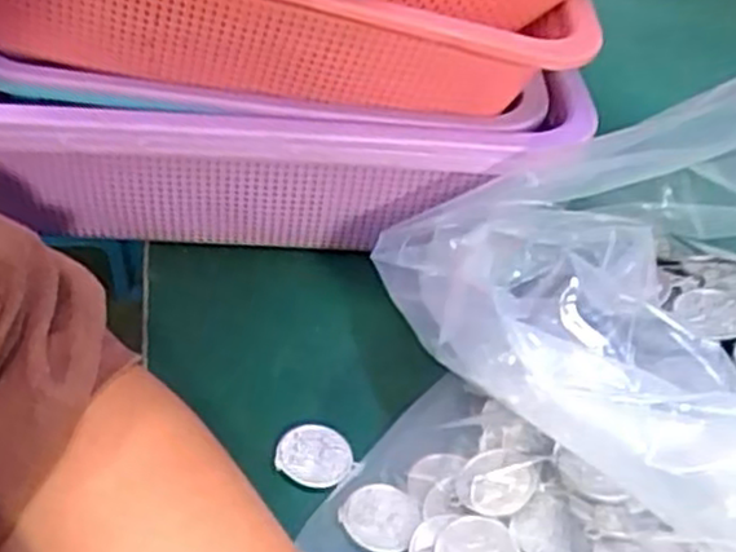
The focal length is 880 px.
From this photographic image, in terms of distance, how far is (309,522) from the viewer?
1.064 ft

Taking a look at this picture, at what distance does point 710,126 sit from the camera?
0.36 metres

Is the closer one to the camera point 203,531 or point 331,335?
point 203,531

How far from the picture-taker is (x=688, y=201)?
1.380 ft

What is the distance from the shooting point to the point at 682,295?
36.7 cm

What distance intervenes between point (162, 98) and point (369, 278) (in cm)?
13.4

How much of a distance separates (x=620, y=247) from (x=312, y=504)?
16.2cm

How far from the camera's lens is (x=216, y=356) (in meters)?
0.38

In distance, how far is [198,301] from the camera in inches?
16.12

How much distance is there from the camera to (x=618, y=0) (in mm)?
745

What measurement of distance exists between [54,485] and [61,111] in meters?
0.16

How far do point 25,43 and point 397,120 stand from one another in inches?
6.26

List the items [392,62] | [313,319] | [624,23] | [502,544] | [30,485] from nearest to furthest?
[30,485]
[502,544]
[392,62]
[313,319]
[624,23]

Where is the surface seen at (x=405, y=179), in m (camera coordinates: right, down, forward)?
(0.016, -0.042, 0.385)

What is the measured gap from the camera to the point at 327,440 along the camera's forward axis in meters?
0.35

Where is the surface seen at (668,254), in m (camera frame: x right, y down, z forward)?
(0.141, -0.011, 0.432)

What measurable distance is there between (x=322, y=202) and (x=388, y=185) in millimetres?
31

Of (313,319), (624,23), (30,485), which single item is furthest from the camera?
(624,23)

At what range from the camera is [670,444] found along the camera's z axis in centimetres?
25.3

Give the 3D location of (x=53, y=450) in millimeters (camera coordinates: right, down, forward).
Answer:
(-91, 50, 248)

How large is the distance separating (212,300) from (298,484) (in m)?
0.11

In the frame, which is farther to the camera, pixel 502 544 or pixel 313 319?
pixel 313 319

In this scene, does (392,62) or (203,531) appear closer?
(203,531)
